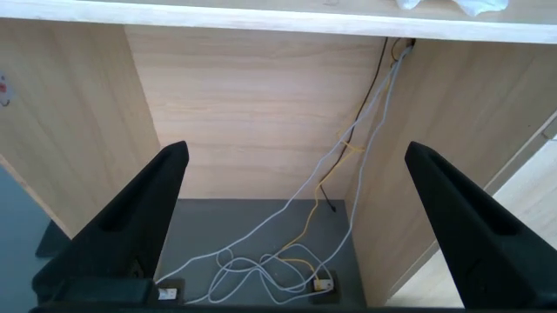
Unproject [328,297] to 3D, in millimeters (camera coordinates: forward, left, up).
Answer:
(1057, -179, -460)

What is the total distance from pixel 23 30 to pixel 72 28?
0.403ft

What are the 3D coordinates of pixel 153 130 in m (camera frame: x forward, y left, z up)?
(0.978, 0.407, 0.119)

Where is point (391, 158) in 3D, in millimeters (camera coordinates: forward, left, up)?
(880, -335, 25)

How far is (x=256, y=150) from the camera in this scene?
3.554ft

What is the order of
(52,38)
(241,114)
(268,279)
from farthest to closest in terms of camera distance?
(268,279)
(241,114)
(52,38)

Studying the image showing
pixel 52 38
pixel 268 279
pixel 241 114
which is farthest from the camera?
pixel 268 279

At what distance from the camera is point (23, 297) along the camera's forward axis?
104.5 centimetres

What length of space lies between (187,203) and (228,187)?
19.0 cm

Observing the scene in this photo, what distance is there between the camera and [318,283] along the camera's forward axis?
1075mm

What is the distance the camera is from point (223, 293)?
3.433ft

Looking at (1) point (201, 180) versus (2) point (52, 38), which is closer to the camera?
(2) point (52, 38)

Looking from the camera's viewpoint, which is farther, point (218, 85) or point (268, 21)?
point (218, 85)

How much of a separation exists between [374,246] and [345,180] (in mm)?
300

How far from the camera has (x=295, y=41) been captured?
2.642 ft

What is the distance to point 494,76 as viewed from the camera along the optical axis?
523 mm

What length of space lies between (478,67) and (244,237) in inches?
36.21

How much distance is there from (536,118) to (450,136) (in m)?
0.185

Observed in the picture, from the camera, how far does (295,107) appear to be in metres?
0.955

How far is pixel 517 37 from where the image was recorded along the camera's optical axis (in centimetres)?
30.0

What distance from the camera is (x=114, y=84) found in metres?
0.730

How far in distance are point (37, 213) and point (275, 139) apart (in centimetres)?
103.5
